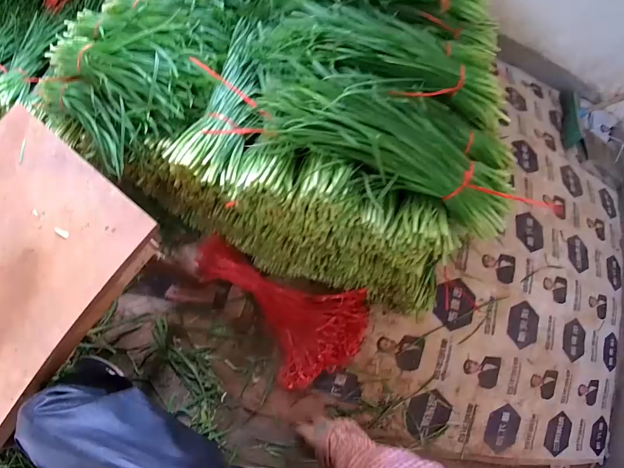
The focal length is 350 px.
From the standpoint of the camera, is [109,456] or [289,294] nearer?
[109,456]

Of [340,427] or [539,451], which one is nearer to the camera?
[340,427]

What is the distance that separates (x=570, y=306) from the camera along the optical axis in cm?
87.7

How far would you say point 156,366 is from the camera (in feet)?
2.390

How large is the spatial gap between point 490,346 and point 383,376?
0.313m

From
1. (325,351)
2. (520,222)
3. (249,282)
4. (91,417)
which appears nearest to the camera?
(91,417)

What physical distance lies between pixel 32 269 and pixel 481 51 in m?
0.991

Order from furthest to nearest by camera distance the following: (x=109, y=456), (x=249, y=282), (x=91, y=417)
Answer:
(x=249, y=282), (x=91, y=417), (x=109, y=456)

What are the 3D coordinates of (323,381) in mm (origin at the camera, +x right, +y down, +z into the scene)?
(36, 331, 750)

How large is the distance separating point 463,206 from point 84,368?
1057 mm

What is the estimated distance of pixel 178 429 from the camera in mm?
381

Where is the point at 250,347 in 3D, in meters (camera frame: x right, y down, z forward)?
(-0.135, 0.256, 0.762)

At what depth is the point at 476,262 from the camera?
87.7 centimetres

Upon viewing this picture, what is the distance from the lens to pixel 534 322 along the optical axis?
0.834m

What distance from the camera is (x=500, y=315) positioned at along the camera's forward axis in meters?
0.836

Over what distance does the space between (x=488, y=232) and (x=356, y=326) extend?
1.093 ft

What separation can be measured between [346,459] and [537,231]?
2.888 ft

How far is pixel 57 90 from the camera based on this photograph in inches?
24.30

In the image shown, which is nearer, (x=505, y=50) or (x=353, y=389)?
(x=353, y=389)

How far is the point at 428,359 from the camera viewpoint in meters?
0.785

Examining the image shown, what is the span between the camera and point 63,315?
1.222 feet

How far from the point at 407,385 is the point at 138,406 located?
23.95 inches

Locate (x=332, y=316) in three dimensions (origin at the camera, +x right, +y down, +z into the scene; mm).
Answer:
(46, 169, 715)
